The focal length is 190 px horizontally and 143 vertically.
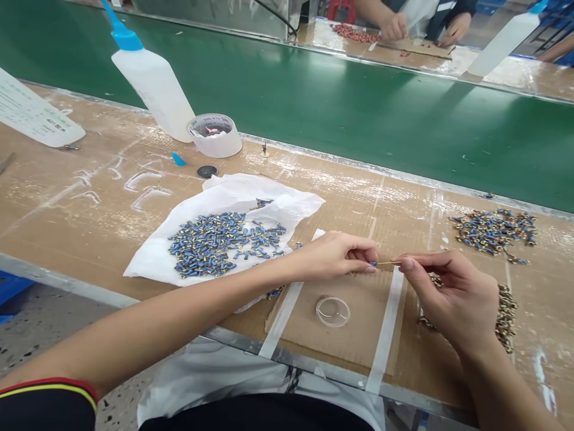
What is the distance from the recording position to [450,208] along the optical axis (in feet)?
1.083

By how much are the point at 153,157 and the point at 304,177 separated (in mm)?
290

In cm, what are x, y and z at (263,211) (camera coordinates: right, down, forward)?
(-3.6, -0.8, 29.8)

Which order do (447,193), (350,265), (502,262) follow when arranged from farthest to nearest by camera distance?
(447,193)
(502,262)
(350,265)

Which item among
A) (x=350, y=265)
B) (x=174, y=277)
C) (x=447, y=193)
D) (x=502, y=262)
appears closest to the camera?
(x=350, y=265)

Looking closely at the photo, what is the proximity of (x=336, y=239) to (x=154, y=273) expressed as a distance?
239 mm

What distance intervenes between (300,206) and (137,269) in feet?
0.782

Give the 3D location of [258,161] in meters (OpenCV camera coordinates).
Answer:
(-0.054, -0.140, 0.371)

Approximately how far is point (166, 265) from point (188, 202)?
0.118 m

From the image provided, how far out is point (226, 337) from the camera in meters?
0.234

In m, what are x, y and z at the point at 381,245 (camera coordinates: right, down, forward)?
(0.151, 0.063, 0.293)

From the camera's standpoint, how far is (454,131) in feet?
1.600

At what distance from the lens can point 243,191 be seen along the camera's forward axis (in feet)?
1.003

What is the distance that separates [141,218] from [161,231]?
0.059 m

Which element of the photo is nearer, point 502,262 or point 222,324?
point 222,324

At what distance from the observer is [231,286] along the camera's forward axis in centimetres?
20.4

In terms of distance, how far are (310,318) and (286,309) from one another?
3.3 centimetres

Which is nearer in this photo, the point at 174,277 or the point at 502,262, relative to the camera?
the point at 174,277

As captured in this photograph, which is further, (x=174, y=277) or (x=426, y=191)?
(x=426, y=191)

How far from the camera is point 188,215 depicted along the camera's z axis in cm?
29.6

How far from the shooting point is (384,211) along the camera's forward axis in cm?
32.4

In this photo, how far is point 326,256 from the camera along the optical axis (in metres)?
0.216

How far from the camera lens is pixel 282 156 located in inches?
14.96
